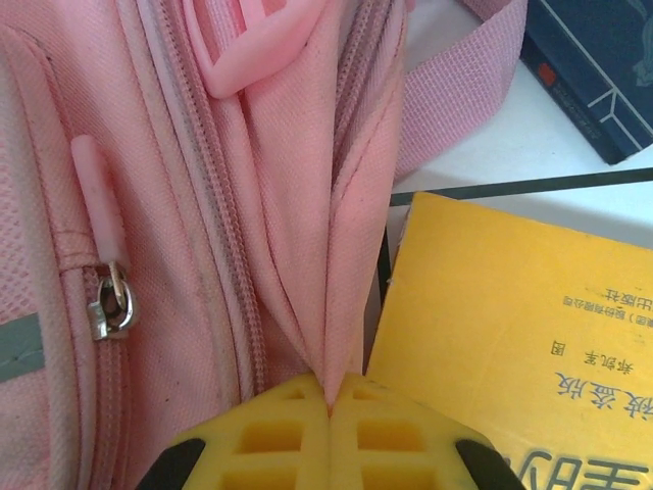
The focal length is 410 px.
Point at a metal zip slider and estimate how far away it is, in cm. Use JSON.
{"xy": [112, 311], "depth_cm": 7.8}
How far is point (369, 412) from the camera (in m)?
0.073
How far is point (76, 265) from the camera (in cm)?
7.5
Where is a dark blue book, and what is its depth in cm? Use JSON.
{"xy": [588, 48], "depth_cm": 11.4}
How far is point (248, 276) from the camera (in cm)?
9.0
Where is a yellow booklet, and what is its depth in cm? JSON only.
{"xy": [515, 329], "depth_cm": 10.3}
